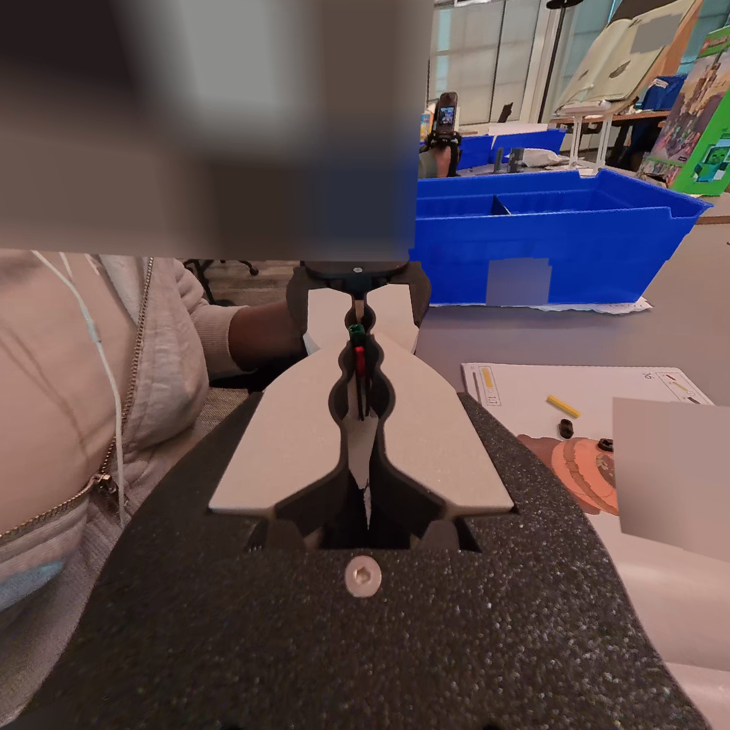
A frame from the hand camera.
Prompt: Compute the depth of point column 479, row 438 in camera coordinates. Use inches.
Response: 3.1 inches from the camera.

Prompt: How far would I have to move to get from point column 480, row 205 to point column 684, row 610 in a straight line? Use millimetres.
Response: 485 millimetres or so.

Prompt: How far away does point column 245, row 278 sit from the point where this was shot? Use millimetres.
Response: It's about 2438 millimetres away.

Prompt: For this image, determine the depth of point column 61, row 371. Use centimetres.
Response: The depth is 17.8 centimetres.

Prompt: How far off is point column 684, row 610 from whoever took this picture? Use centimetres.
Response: The camera is 13.7 centimetres from point column 684, row 610.

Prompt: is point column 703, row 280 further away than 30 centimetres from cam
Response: Yes.

